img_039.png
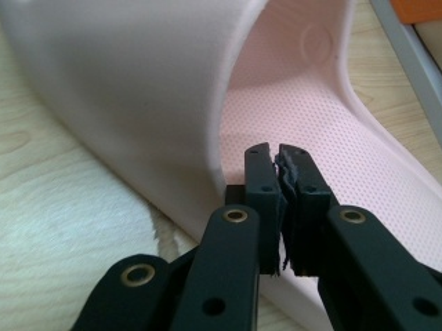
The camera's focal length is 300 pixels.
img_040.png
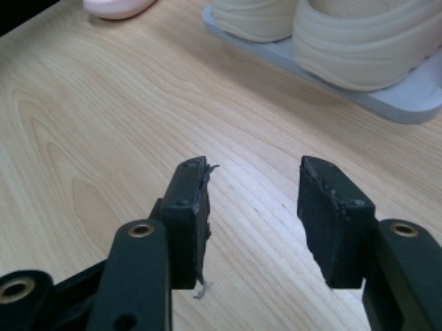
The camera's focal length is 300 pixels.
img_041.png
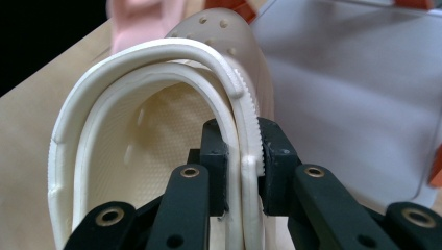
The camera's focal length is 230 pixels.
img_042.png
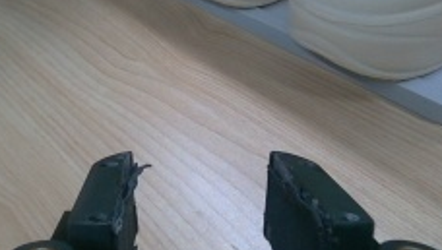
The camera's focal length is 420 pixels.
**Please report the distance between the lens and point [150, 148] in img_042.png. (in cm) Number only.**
23.2

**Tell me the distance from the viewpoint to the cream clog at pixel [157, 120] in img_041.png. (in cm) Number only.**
16.2

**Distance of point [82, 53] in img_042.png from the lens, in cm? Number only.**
29.4

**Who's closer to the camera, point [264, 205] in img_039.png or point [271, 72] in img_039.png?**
point [264, 205] in img_039.png

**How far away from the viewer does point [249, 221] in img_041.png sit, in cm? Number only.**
7.9

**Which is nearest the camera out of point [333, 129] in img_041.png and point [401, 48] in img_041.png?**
point [333, 129] in img_041.png

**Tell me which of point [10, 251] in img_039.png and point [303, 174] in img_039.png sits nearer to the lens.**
point [303, 174] in img_039.png

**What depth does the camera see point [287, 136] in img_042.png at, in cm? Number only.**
22.3

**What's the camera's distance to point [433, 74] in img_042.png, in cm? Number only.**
22.1

